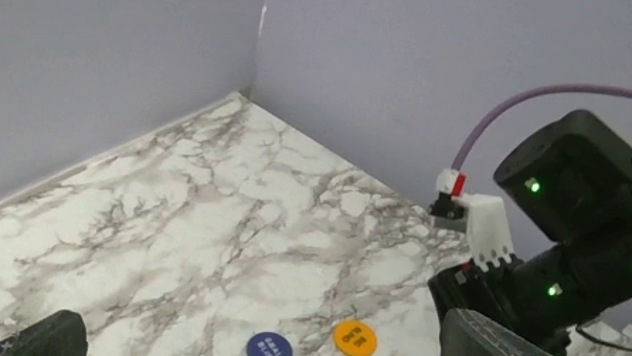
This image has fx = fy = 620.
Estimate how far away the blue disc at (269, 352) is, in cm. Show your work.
Physical span ≈ 4.7 cm
Endpoints: (247, 352), (292, 352)
Span in the image = 292 - 247 = 45 px
Depth = focal length · physical span / span in the image = 620 · 4.7 / 45 = 64.8 cm
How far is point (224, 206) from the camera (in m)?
0.792
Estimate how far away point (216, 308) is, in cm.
66.9
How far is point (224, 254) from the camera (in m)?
0.731
